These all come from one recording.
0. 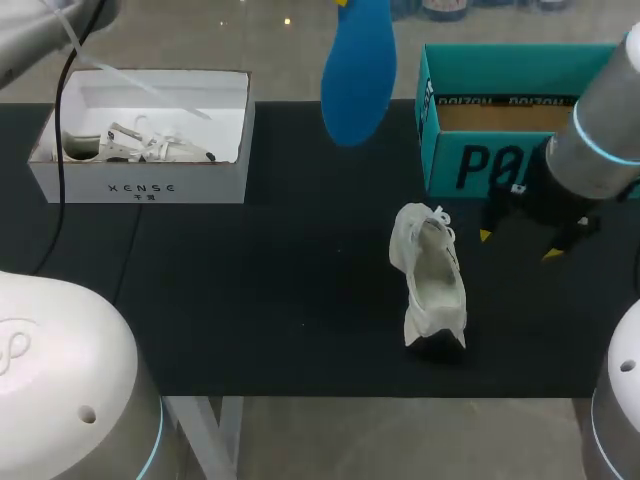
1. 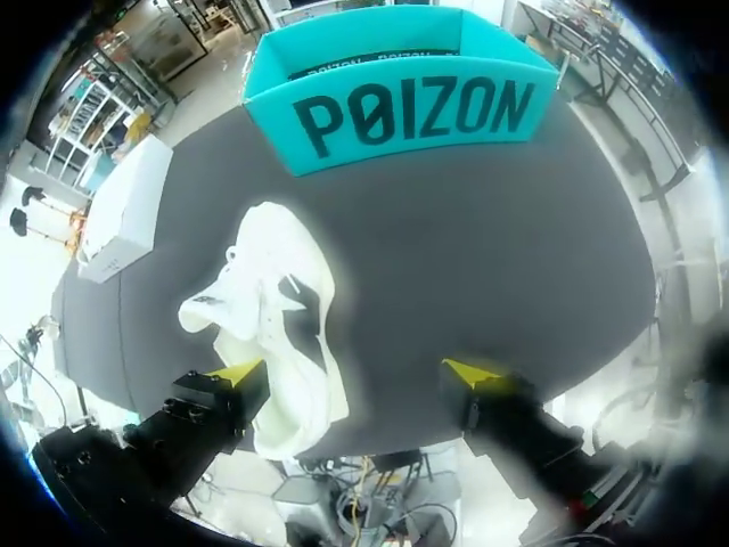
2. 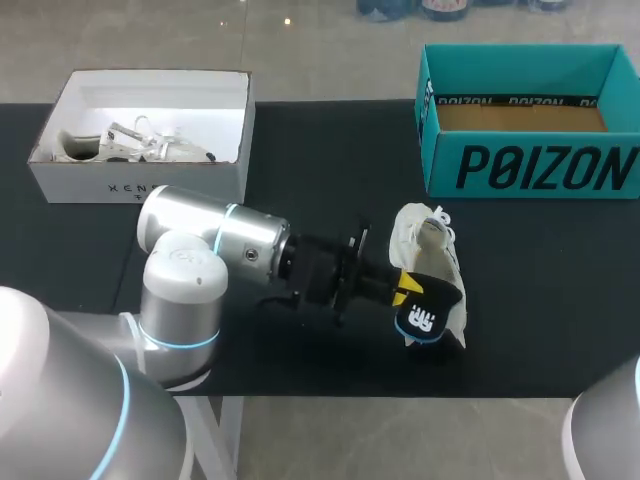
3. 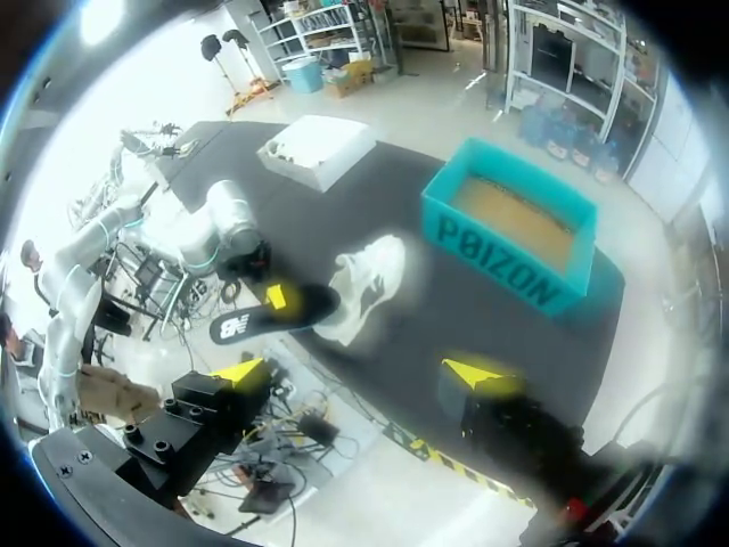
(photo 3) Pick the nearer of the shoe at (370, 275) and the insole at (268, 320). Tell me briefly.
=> The insole, it seems.
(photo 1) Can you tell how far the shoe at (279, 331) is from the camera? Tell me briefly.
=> Somewhere near 19.7cm.
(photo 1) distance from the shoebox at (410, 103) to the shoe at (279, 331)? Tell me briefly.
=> Best guess: 28.1cm.
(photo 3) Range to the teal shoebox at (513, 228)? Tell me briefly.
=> It's roughly 54.0cm from the lens.
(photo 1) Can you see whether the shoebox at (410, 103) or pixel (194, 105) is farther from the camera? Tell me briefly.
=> Pixel (194, 105) is the farther one.
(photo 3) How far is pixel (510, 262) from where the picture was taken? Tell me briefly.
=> 41.8cm.
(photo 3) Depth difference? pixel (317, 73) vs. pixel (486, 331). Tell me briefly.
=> Pixel (317, 73) is 225.9cm farther back.
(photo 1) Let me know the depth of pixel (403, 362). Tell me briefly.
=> Depth: 26.2cm.
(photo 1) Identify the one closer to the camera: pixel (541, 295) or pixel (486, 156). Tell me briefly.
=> That's pixel (541, 295).
